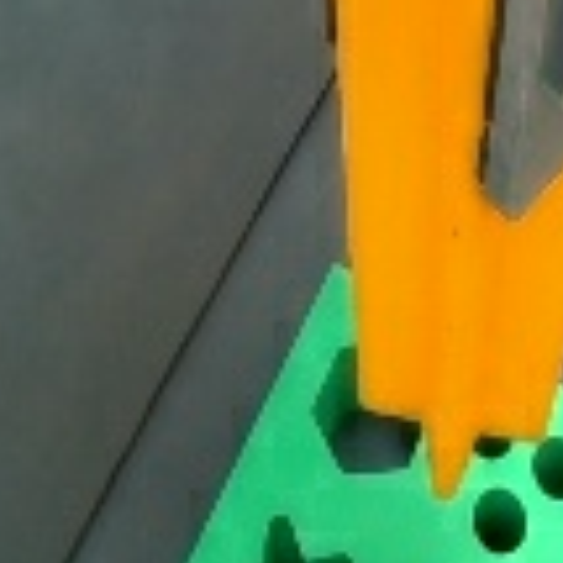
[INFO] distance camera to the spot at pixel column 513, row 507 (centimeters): 34.5
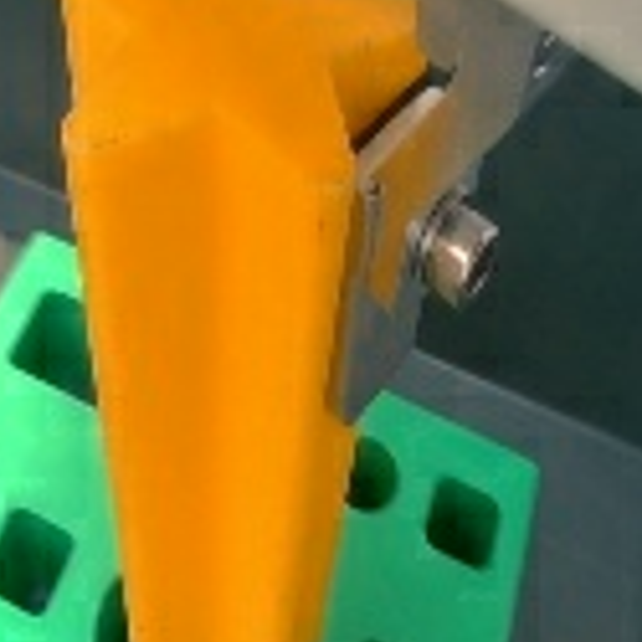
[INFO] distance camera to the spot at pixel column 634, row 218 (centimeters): 34.9
